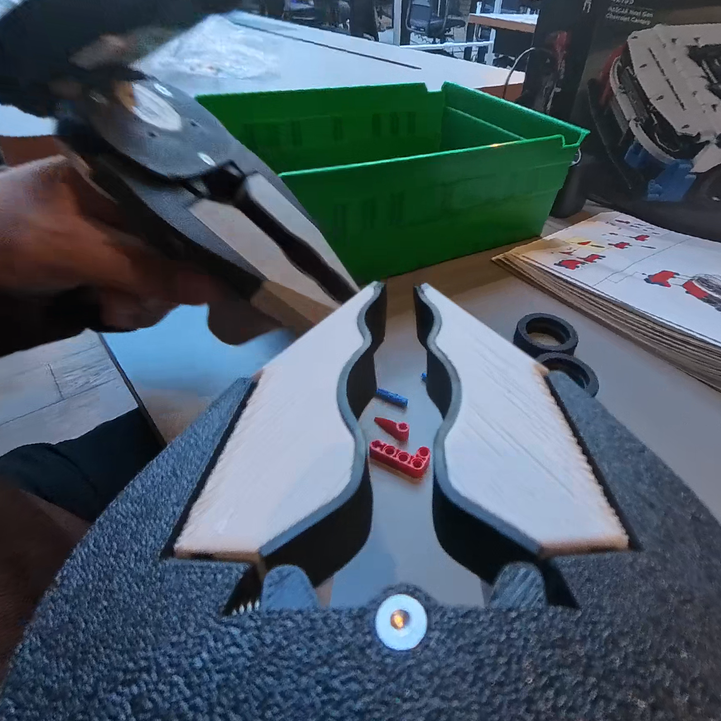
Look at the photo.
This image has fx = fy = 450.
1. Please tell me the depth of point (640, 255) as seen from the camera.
0.37 m or so.
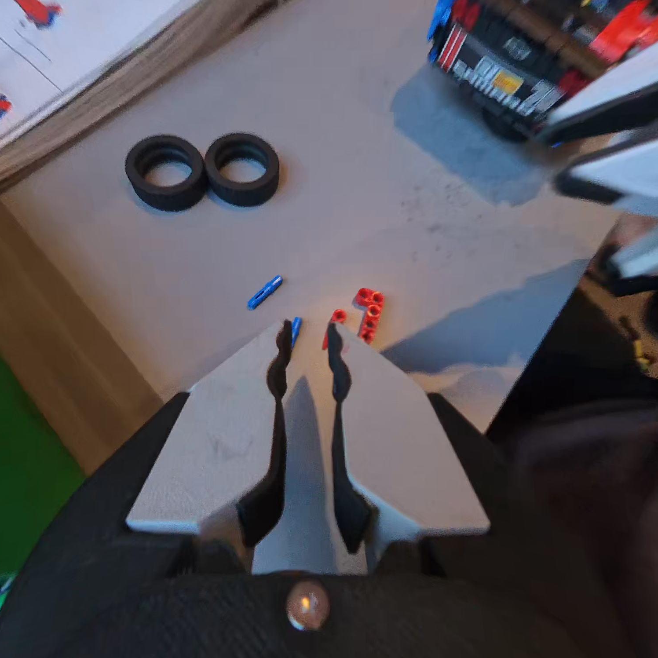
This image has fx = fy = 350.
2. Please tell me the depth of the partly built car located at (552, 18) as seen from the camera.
0.20 m or so.
